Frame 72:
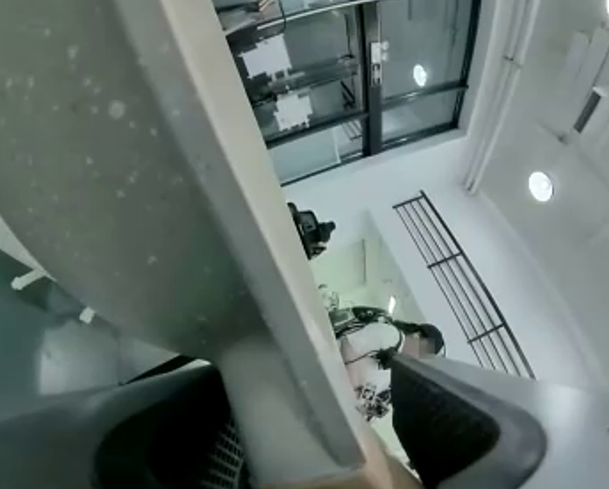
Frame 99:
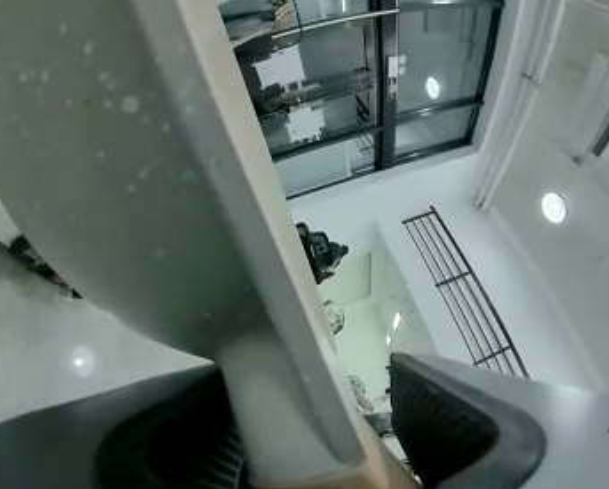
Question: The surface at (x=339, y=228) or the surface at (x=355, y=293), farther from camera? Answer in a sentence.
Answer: Ranking the surface at (x=339, y=228) and the surface at (x=355, y=293) by depth, the farther comes out as the surface at (x=355, y=293).

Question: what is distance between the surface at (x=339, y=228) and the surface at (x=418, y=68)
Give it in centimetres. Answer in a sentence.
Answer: As the crow flies, the surface at (x=339, y=228) to the surface at (x=418, y=68) is 269 cm.

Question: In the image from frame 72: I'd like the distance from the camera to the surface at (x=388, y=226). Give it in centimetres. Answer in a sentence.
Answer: The distance from the camera to the surface at (x=388, y=226) is 443 cm.

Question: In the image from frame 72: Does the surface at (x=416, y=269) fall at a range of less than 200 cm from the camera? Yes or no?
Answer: No

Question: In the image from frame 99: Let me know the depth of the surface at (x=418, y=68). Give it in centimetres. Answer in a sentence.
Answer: The scene depth at the surface at (x=418, y=68) is 265 cm.

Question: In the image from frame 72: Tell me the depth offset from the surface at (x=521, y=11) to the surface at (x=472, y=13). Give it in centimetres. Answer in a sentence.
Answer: Measured from the camera, the surface at (x=472, y=13) sits behind the surface at (x=521, y=11) by 46 cm.

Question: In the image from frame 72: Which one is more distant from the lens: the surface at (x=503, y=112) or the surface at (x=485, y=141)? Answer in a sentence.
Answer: Given the surface at (x=503, y=112) and the surface at (x=485, y=141), the farther one from the lens is the surface at (x=485, y=141).

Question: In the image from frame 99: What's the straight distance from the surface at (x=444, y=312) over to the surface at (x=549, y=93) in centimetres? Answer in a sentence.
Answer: The estimated distance from the surface at (x=549, y=93) to the surface at (x=444, y=312) is 343 cm.

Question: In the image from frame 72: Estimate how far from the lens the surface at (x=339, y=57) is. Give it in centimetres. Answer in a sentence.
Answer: The camera sees the surface at (x=339, y=57) at a depth of 257 cm.

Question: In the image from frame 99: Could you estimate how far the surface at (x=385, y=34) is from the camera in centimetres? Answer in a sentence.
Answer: The surface at (x=385, y=34) has a depth from the camera of 217 cm.

